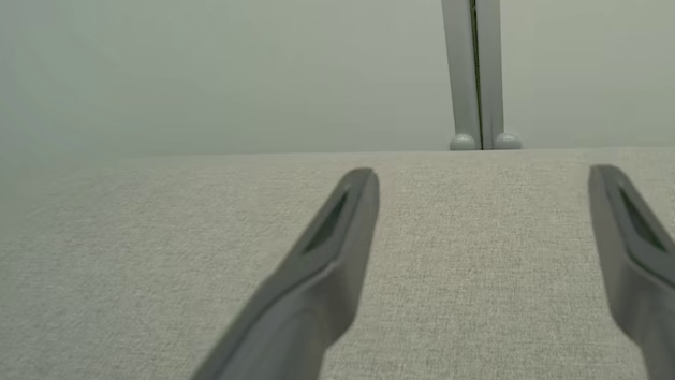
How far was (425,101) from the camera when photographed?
2.436 ft

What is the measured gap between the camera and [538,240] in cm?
32.3

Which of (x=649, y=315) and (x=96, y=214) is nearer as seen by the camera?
(x=649, y=315)

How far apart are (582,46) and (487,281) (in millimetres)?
456

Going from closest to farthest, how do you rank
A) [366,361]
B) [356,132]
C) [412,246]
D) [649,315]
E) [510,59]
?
[649,315] < [366,361] < [412,246] < [510,59] < [356,132]

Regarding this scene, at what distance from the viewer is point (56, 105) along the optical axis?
37.54 inches

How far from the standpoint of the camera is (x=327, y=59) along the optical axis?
756 millimetres

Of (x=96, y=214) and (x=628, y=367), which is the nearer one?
(x=628, y=367)

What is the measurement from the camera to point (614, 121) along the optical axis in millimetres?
658

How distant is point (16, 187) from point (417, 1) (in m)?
0.469

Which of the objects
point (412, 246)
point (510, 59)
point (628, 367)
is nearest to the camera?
point (628, 367)

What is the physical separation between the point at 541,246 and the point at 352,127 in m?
0.512

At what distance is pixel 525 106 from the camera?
69.6 centimetres

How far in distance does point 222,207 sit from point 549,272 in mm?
255

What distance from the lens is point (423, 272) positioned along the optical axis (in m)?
0.321

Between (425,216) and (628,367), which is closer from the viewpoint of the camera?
(628,367)

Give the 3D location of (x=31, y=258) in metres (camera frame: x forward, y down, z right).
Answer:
(0.429, 0.046, -0.208)

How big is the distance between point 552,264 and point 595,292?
0.107 feet

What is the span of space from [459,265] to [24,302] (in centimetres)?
27.3

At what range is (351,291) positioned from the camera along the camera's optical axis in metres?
0.088

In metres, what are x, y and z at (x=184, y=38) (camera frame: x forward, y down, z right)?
(0.810, -0.219, -0.215)

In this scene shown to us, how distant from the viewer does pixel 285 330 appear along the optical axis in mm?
77

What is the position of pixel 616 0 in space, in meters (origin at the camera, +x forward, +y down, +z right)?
(0.576, -0.230, 0.336)
